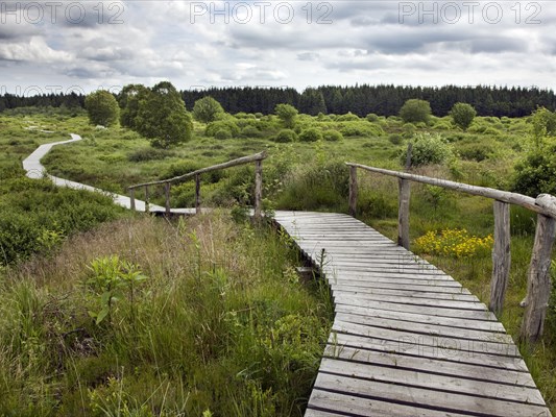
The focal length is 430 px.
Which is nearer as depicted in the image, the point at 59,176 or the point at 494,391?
the point at 494,391

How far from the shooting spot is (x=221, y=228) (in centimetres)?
609

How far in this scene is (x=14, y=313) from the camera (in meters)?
3.86

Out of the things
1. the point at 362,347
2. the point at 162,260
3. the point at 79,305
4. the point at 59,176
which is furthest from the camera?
the point at 59,176

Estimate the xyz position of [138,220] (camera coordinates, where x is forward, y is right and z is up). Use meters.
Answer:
(9.36, -3.02, -0.26)

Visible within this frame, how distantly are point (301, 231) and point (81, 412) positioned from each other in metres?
4.42

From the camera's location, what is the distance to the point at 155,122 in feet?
116

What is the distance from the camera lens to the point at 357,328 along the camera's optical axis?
3381mm

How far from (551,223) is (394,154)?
28399 mm

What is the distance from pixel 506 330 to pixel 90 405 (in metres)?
3.15

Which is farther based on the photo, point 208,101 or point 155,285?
point 208,101

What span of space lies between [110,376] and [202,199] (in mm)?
11495

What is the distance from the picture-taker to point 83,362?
3255mm

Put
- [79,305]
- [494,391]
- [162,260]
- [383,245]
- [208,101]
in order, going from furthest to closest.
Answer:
[208,101]
[383,245]
[162,260]
[79,305]
[494,391]

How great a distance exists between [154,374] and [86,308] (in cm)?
125

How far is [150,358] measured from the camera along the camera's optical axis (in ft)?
10.7

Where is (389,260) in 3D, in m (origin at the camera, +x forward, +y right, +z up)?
(5.26, 1.39, -0.64)

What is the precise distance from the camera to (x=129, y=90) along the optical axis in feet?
168

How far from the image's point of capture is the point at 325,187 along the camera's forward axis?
9.77 metres

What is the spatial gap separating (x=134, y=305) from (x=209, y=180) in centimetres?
1624

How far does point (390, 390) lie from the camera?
8.46ft

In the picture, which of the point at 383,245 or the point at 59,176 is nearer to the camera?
the point at 383,245

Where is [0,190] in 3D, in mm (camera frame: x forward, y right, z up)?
(16403, -10408, 686)
